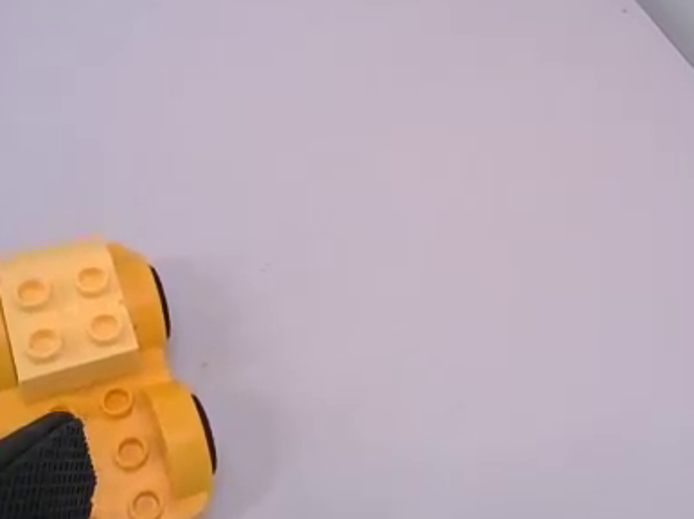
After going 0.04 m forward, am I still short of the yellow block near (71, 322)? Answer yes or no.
Yes.

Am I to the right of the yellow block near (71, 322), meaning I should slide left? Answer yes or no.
Yes.

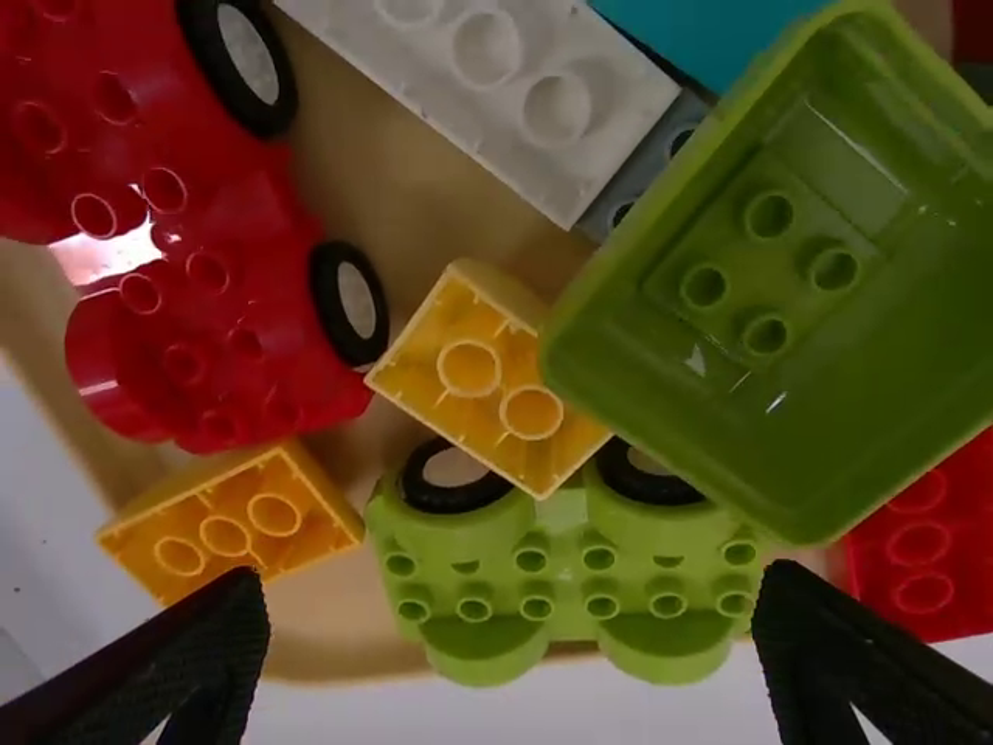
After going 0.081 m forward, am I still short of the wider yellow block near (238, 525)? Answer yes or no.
No.

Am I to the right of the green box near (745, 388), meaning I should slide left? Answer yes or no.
No.

